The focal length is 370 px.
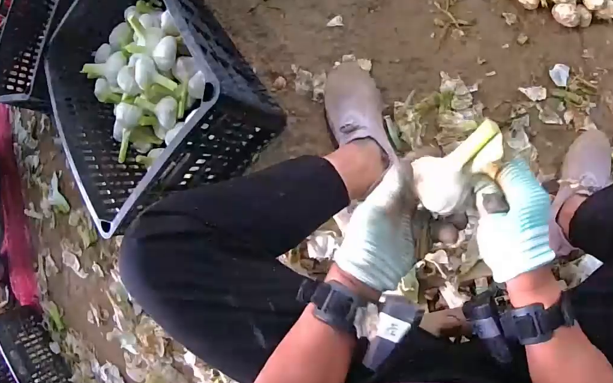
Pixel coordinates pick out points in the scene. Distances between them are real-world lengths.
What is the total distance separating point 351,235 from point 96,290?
0.807 meters

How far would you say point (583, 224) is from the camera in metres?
0.394

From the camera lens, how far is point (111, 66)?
2.122 ft

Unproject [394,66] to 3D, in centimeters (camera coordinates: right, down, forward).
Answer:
(14.5, -21.7, 60.2)

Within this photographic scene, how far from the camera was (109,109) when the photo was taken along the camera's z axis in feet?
2.140

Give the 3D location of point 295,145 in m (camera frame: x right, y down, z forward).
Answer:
(-0.021, -0.079, 0.647)

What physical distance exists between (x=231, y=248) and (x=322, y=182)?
6.17 inches

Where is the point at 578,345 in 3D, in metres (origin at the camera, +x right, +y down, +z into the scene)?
(0.218, 0.139, 0.231)

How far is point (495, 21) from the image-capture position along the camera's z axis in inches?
21.67

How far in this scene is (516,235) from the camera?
0.250m

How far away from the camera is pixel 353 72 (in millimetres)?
569

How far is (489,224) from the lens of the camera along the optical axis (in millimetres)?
270

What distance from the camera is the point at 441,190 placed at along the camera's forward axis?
296mm

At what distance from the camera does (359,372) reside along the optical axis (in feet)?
1.006
